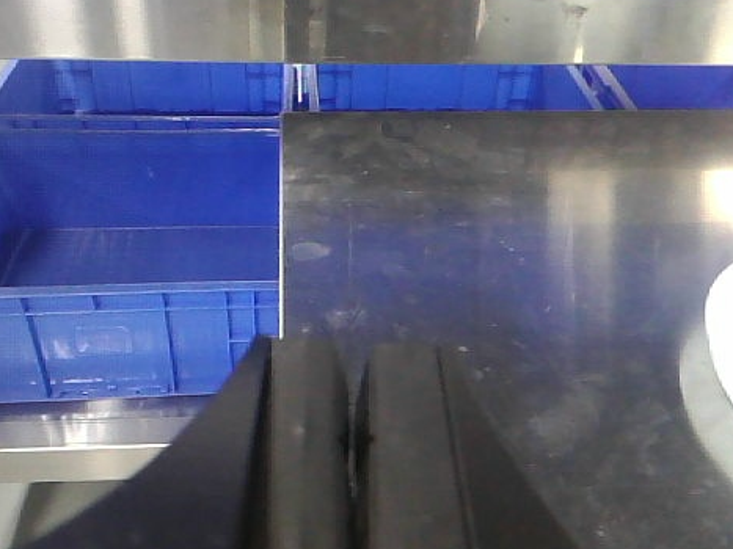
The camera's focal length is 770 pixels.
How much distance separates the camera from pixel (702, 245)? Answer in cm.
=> 48.4 centimetres
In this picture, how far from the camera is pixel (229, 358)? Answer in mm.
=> 862 millimetres
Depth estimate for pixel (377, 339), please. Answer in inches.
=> 16.1 inches
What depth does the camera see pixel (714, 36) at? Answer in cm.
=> 56.7 centimetres
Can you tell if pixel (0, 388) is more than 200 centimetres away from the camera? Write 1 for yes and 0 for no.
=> 0
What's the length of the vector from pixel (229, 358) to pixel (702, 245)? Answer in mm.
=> 529 millimetres
